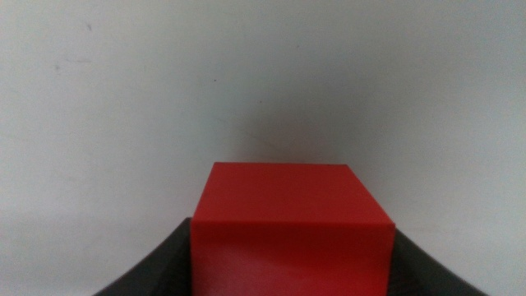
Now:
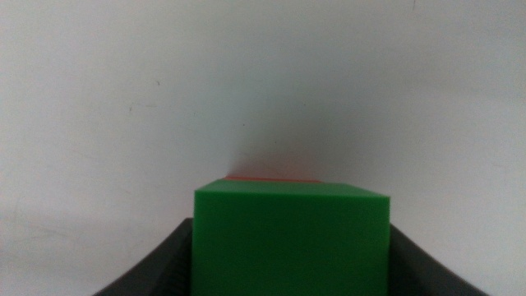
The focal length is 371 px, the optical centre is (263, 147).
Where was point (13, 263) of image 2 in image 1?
out of view
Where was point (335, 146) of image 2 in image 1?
[336, 102]
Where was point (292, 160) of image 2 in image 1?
[281, 124]
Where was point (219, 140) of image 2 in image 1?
[181, 105]
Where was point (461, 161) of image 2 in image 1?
[500, 109]
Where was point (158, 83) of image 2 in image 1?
[86, 32]
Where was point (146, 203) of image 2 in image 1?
[99, 191]
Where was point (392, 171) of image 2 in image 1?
[410, 128]
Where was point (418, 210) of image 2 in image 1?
[442, 173]
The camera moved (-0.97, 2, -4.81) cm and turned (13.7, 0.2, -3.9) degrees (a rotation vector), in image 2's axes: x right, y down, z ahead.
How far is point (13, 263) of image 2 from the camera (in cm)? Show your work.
Same point in image 1: out of view, so can't triangulate
Depth by eye ≈ 19.2 cm
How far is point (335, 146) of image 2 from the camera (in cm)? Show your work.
Same point in image 1: (336, 102)
Lens distortion: small
Without the rotation = (336, 102) rotated by (-13.7, -0.2, 3.9) degrees = (335, 196)
Disparity in y = 196 - 146 = 50 px
Pixels from centre = 196 - 147 = 49 px
Depth = (focal length × move down - pixels from centre × move ahead) / disparity = (371 × 2 - 49 × (-4.81)) / 50 = (742 - (-235.69)) / 50 = 977.69 / 50 = 19.6 cm
